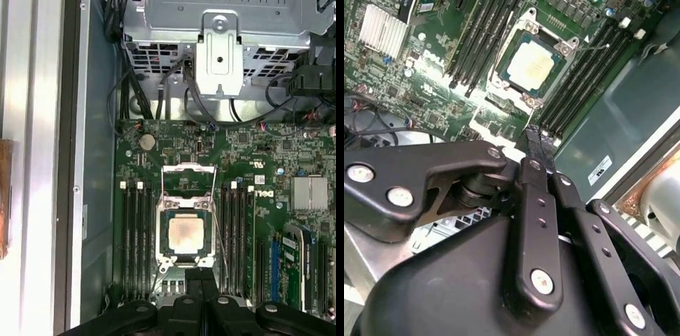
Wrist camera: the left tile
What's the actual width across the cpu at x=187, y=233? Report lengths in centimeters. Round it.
4 centimeters.

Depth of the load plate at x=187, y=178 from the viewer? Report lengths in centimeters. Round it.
36 centimeters.

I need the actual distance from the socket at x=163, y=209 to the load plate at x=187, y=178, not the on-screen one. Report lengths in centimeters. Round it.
5 centimeters.

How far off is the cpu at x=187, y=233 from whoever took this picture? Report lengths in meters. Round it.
0.34 meters.

